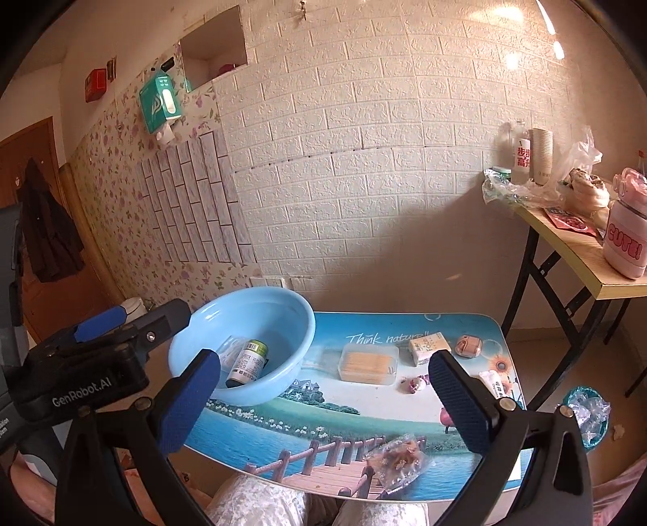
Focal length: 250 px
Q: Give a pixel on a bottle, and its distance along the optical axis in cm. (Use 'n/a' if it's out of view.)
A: (x=248, y=362), 37 cm
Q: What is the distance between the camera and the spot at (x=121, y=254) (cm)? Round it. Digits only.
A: 135
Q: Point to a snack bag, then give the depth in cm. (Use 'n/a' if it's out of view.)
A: (x=398, y=459), 24 cm
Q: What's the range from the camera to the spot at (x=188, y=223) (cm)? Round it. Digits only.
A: 103
